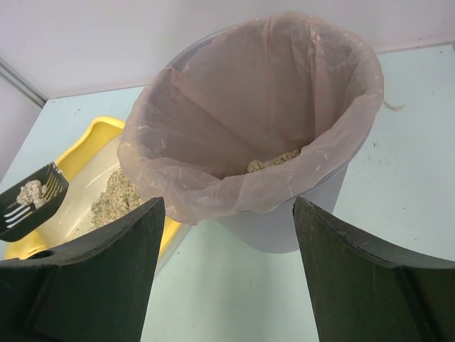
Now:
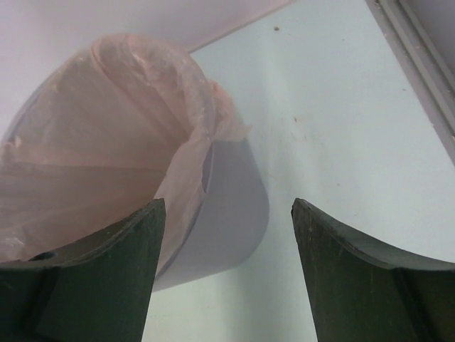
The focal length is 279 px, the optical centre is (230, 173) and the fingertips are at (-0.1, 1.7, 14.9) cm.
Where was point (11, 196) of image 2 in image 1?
[160, 108]
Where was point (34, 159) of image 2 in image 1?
[183, 89]
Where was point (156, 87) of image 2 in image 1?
[315, 61]
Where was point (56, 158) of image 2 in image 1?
[195, 95]
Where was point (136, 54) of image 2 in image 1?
[314, 31]
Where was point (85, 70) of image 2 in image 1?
[252, 33]
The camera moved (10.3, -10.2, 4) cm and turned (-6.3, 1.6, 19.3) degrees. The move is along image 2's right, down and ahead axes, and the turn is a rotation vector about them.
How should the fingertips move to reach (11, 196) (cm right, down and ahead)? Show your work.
Match in image 1: (160, 108)
Lens distortion: small
Corrected for the turn = (160, 108) rotated by (6.3, -1.6, -19.3) degrees = (126, 104)
Parallax in x = 126 - 11 = 115 px
Pixels from centre = 126 - 230 = -104 px
Depth = (focal length × move right - pixels from centre × move ahead) / parallax = (279 × 10.3 - (-104) × 4) / 115 = (2873.7 - (-416)) / 115 = 3289.7 / 115 = 28.6 cm
Right of the camera ≈ -22.9 cm
Down from the camera ≈ 2.4 cm
Offset = (right, down, depth) - fingertips = (-22.9, 2.4, 28.6) - (-0.1, 1.7, 14.9) = (-22.8, 0.7, 13.7) cm
Would the fingertips close on that exact spot? no
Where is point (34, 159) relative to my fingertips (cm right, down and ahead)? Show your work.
Match in image 1: (183, 89)
Lens distortion: small
Corrected for the turn = (183, 89) rotated by (6.3, -1.6, -19.3) degrees = (142, 77)
Parallax in x = 142 - 34 = 108 px
Pixels from centre = 142 - 230 = -88 px
Depth = (focal length × move right - pixels from centre × move ahead) / parallax = (279 × 10.3 - (-88) × 4) / 108 = (2873.7 - (-352)) / 108 = 3225.7 / 108 = 29.9 cm
Right of the camera ≈ -21.4 cm
Down from the camera ≈ -1.4 cm
Offset = (right, down, depth) - fingertips = (-21.4, -1.4, 29.9) - (-0.1, 1.7, 14.9) = (-21.3, -3.1, 15.0) cm
Would the fingertips close on that exact spot? no
